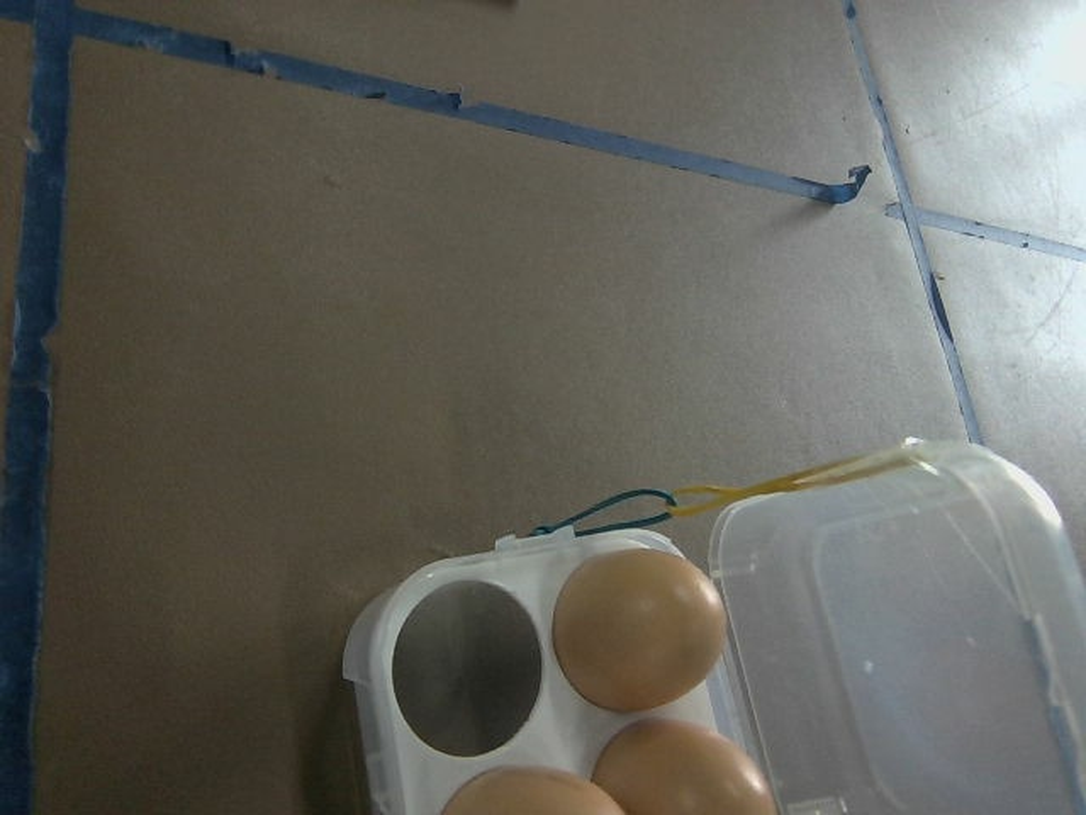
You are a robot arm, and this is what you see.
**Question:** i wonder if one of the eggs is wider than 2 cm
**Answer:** yes

